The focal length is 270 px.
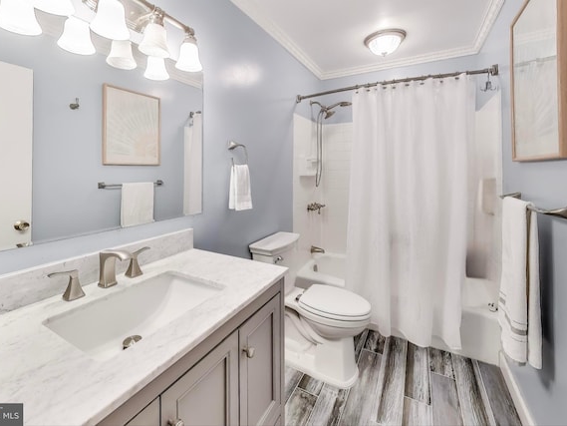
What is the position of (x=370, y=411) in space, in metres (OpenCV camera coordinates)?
(0.47, 1.08, 1.50)

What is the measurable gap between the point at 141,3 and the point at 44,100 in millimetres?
547

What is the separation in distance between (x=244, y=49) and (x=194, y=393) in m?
1.91

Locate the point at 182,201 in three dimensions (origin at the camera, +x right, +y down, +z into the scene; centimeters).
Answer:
(-52, -6, 138)

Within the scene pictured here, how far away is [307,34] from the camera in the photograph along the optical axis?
2.23 m

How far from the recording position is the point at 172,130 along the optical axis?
4.29 ft

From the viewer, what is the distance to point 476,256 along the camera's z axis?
8.00 ft

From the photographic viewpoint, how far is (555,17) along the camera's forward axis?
959 millimetres

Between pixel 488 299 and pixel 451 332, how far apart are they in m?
0.47

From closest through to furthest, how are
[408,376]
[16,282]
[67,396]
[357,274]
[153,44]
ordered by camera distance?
[67,396] < [16,282] < [153,44] < [408,376] < [357,274]

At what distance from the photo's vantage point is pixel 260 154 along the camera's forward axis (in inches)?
79.7

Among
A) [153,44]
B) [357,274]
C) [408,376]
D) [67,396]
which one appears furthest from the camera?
[357,274]

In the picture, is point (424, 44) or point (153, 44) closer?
point (153, 44)

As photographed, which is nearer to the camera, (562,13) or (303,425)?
(562,13)

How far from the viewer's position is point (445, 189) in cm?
194

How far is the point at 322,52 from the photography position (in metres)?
2.56

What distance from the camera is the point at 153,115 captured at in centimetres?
122

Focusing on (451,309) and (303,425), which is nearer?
(303,425)

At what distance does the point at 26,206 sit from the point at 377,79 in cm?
303

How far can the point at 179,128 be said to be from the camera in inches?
52.8

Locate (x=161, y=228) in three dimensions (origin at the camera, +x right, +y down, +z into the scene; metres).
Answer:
(-0.59, 0.08, 1.29)

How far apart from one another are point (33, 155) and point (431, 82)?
2.23 metres

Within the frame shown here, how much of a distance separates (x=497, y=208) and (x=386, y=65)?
1.72 meters
